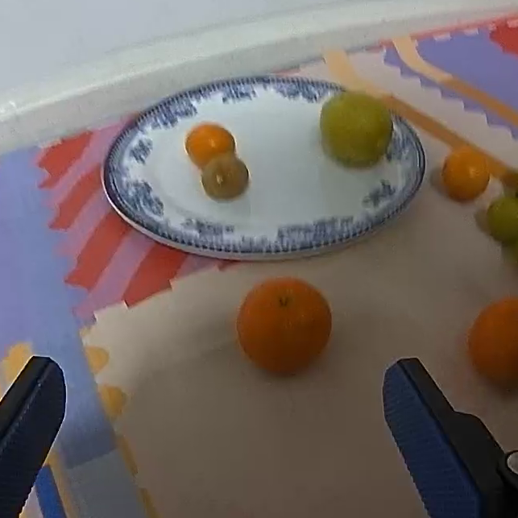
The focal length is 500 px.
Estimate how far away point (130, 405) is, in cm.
20.9
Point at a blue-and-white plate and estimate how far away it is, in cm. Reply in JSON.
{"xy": [303, 205], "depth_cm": 29.9}
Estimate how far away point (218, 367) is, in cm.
22.0
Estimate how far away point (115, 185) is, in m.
0.318
